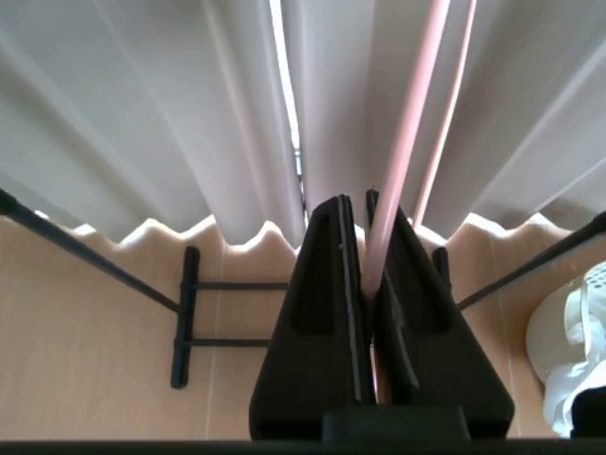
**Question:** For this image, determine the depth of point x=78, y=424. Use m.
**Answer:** 1.129m

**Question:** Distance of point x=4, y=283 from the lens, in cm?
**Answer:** 129.3cm

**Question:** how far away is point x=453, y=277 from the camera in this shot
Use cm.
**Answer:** 118.6cm

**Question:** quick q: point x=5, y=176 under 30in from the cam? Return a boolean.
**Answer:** False

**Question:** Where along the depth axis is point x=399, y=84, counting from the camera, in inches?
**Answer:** 23.8in

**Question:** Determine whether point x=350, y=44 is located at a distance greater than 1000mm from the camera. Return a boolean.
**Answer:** False

